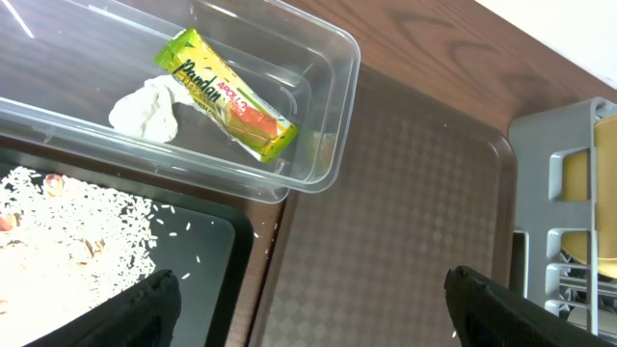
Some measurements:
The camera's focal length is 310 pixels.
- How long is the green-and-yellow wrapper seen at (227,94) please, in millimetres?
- Approximately 135 millimetres.
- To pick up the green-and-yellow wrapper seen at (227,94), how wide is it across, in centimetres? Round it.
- 4 centimetres, roughly.
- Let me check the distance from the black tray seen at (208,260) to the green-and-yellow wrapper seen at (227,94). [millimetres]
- Just about 152 millimetres.
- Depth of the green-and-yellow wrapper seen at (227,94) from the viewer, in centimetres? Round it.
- Around 29 centimetres.
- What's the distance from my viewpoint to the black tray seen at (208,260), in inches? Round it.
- Roughly 11 inches.
